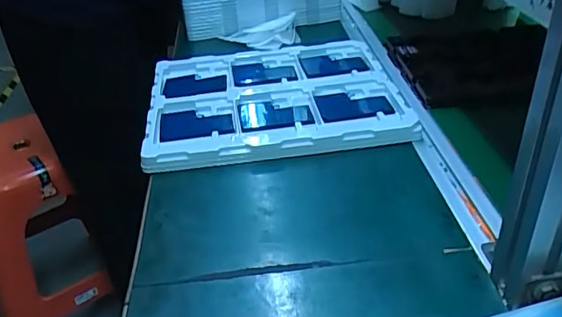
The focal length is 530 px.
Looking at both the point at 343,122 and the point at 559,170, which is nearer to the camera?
the point at 559,170

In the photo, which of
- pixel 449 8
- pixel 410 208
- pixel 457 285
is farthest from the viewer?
pixel 449 8

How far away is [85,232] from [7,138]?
0.430 m

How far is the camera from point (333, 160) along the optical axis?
59.0 cm

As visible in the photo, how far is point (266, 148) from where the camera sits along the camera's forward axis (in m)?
0.596

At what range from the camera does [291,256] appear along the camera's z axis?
1.521 feet

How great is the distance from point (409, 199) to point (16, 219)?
89.9 centimetres

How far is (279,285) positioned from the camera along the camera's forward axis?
0.431 meters

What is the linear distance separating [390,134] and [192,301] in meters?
0.301

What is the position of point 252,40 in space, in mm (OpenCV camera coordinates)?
(-49, -201, 916)

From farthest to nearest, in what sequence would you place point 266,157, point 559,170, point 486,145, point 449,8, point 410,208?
1. point 449,8
2. point 486,145
3. point 266,157
4. point 410,208
5. point 559,170

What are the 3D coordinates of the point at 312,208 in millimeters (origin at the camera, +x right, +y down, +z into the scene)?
(31, 49, 519)

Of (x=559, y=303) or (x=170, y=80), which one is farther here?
(x=170, y=80)

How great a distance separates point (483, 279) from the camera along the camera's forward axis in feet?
1.395

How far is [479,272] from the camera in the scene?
17.02 inches

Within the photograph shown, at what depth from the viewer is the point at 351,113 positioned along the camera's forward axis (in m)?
0.657

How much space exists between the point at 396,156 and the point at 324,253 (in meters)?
0.175

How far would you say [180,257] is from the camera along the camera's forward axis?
46.7 centimetres

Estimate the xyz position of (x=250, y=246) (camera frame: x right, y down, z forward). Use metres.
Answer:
(-0.028, 0.080, 0.476)

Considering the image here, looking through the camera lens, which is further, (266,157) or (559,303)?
(266,157)

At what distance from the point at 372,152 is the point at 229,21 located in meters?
0.459

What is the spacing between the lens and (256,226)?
500 millimetres

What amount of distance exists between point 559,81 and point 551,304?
146 mm
